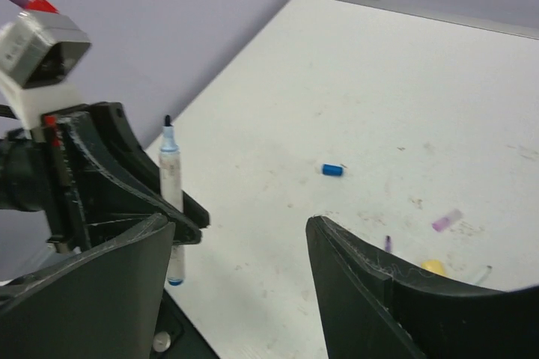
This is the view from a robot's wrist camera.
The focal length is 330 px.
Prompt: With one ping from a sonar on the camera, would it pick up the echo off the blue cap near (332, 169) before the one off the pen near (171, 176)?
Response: No.

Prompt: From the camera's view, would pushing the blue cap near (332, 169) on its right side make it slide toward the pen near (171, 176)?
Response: Yes.

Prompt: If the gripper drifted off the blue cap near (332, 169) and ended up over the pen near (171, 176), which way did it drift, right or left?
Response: Left.

